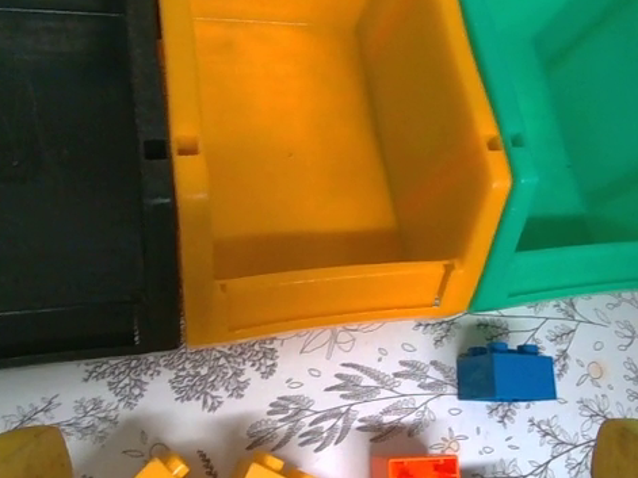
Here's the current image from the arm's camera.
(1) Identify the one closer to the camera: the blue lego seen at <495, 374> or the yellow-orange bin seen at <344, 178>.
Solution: The blue lego
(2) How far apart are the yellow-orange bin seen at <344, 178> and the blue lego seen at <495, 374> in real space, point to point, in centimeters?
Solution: Around 11.6 cm
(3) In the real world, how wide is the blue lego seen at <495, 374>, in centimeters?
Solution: Around 2.5 cm
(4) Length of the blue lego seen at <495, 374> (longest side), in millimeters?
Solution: Around 42 mm
